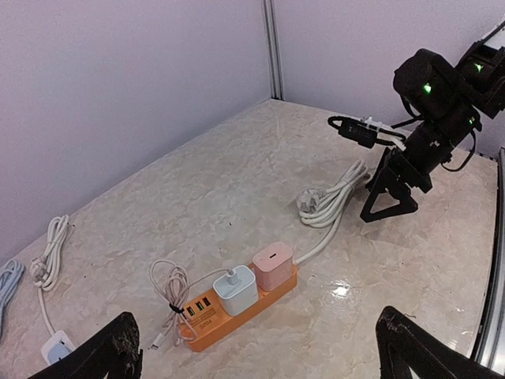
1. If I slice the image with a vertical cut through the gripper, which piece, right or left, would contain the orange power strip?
Left
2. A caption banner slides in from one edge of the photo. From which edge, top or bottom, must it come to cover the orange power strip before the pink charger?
Bottom
